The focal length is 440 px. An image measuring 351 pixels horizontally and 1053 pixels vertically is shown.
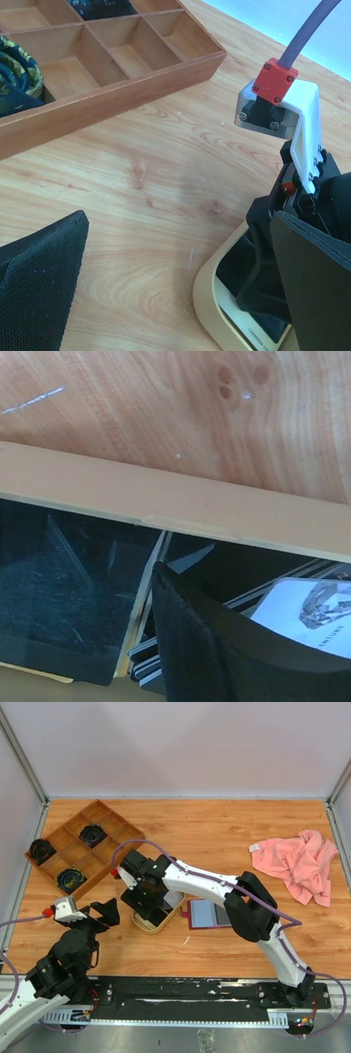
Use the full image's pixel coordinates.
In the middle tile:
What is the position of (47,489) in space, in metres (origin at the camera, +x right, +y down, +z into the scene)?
(-0.033, -0.010, 0.109)

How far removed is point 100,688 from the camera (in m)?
0.178

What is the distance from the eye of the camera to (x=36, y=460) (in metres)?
0.125

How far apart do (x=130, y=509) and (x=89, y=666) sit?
0.278ft

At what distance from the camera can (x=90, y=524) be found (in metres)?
0.133

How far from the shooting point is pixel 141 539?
138 mm

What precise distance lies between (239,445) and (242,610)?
2.14 inches

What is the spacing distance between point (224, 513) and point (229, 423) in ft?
0.136

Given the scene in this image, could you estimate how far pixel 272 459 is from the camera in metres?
0.157

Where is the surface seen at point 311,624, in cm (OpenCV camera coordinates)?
(3.9, 2.9, 14.5)

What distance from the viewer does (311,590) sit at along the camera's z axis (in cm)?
13.3

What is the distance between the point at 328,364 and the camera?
143mm

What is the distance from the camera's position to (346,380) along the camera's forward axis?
0.146 m

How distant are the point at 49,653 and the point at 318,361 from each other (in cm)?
13.5

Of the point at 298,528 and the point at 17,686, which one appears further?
the point at 17,686

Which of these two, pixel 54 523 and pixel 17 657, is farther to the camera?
pixel 17 657

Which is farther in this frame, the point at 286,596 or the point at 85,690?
the point at 85,690
